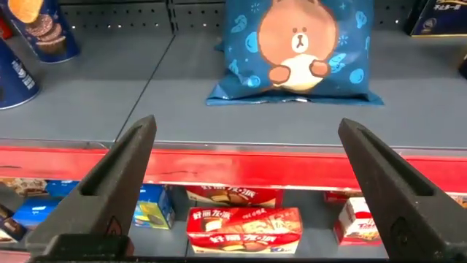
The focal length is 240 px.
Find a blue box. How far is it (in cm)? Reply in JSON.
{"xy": [436, 17], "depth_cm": 41.2}
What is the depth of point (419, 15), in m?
0.413
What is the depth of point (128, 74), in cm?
37.1
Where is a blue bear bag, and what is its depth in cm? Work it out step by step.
Location: (294, 44)
Edges: (224, 52), (368, 52)
Size in pixels = 368 - 224 = 144 px
True size: about 16.7 cm
Depth = focal length * true size / size in pixels = 240 * 16.7 / 144 = 27.8 cm
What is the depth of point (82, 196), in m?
0.075
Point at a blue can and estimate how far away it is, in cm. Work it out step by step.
Location: (36, 17)
Edges: (23, 35), (62, 15)
Size in pixels = sqrt((62 - 23)^2 + (35 - 15)^2) = 44 px
True size: about 6.5 cm
Depth = focal length * true size / size in pixels = 240 * 6.5 / 44 = 35.5 cm
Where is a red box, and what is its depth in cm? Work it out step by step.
Location: (249, 230)
Edges: (187, 230), (302, 230)
Size in pixels = 302 - 187 = 115 px
True size: about 24.1 cm
Depth = focal length * true size / size in pixels = 240 * 24.1 / 115 = 50.3 cm
